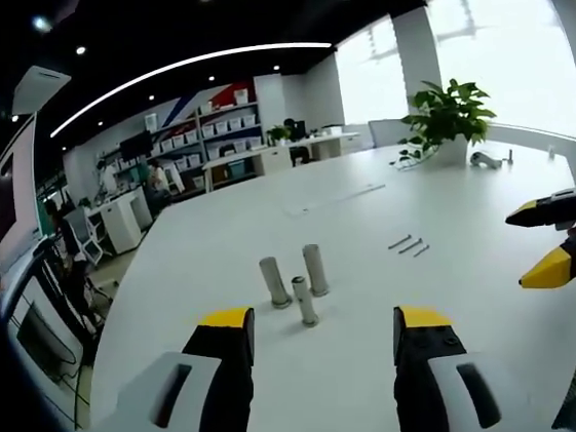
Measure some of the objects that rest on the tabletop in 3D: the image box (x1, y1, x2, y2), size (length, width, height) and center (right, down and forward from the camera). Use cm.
- gray metal cylinder: [292, 276, 318, 327], [1.5, 1.3, 5.9], [1.6, 9.0, 21.0] cm

